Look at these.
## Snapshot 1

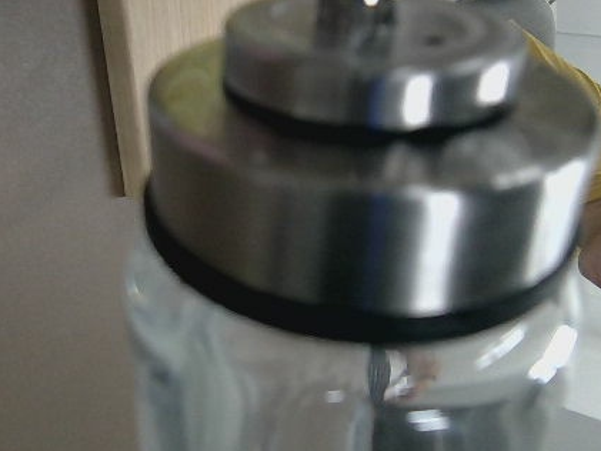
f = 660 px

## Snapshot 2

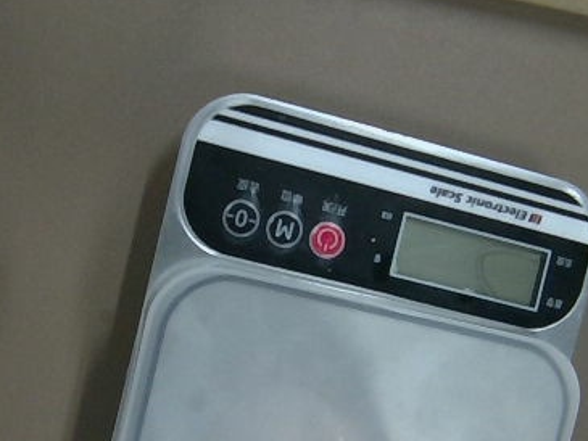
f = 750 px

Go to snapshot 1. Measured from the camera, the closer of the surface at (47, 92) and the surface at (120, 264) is the surface at (47, 92).
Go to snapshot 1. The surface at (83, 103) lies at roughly 30.3 cm from the camera.
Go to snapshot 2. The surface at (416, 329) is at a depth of 23.5 cm.
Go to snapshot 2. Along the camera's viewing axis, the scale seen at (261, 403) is 22.5 cm out.
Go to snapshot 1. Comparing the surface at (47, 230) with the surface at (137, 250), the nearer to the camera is the surface at (47, 230).
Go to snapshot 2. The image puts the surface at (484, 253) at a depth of 25.6 cm.
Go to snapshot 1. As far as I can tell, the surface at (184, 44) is 33.6 cm from the camera.
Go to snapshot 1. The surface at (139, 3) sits 29.8 cm from the camera.
